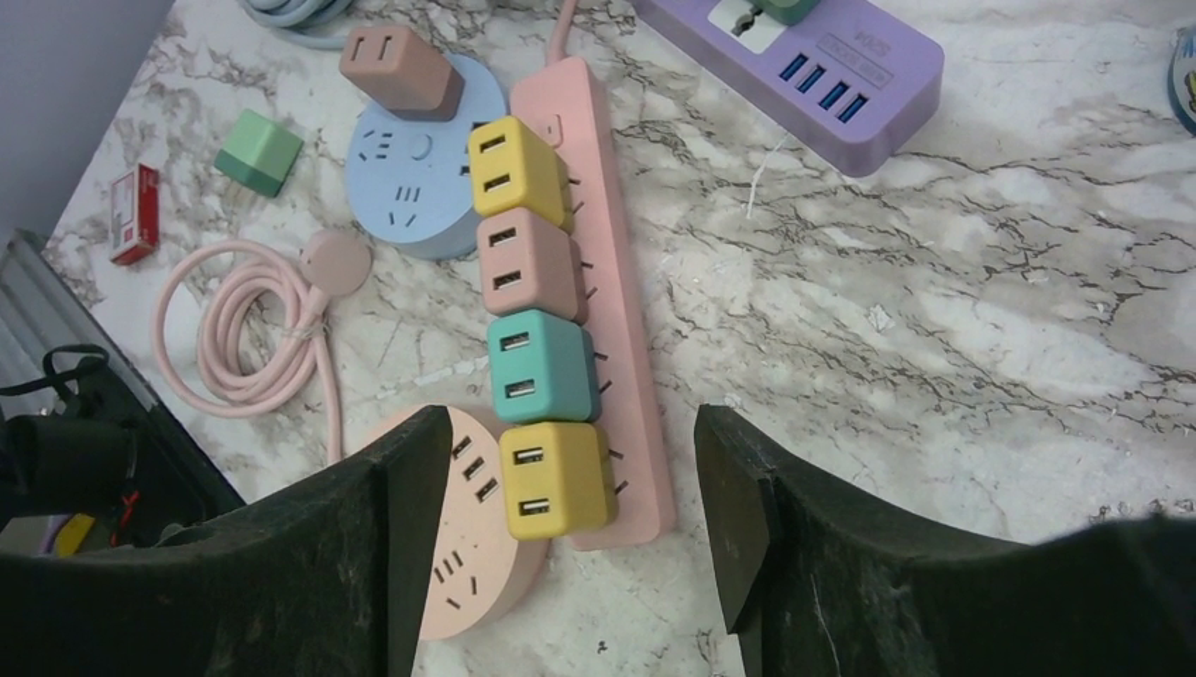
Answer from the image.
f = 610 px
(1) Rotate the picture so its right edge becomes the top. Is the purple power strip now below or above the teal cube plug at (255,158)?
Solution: above
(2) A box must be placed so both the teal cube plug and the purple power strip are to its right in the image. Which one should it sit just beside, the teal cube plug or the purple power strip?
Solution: the teal cube plug
